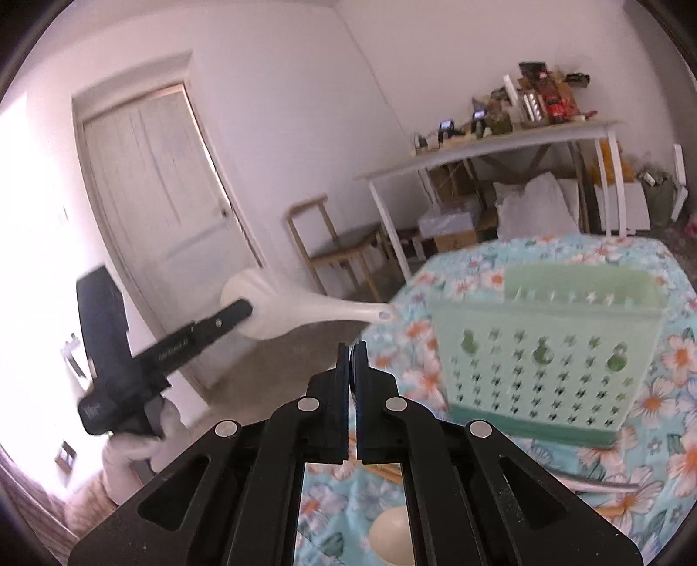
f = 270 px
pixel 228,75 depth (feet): 4.0
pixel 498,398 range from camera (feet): 0.6
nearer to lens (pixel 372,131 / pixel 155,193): pixel 155,193
